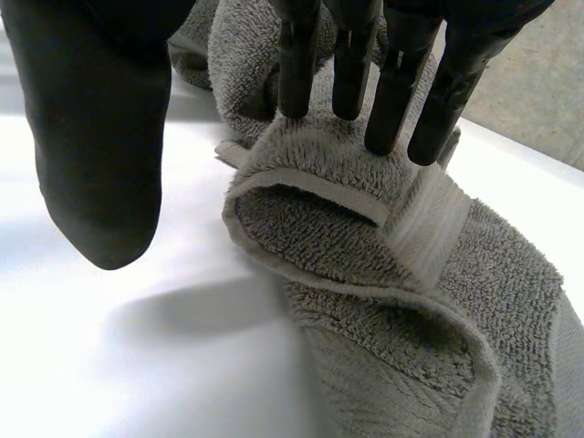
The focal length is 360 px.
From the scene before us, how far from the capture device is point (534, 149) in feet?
2.08

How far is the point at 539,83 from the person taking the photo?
61.6 cm

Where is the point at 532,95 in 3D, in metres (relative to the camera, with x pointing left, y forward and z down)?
(-0.429, 0.627, -0.213)

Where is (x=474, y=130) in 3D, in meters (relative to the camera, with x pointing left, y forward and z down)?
(-0.333, 0.639, -0.152)

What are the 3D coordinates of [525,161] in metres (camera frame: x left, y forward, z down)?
(-0.353, 0.533, -0.081)

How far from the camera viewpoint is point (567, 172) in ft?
1.79

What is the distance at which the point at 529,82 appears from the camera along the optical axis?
0.63 metres

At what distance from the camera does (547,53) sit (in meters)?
0.60

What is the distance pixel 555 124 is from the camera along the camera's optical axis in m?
0.61

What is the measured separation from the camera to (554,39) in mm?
592

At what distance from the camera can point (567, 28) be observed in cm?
57.8

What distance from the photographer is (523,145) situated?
2.084 feet
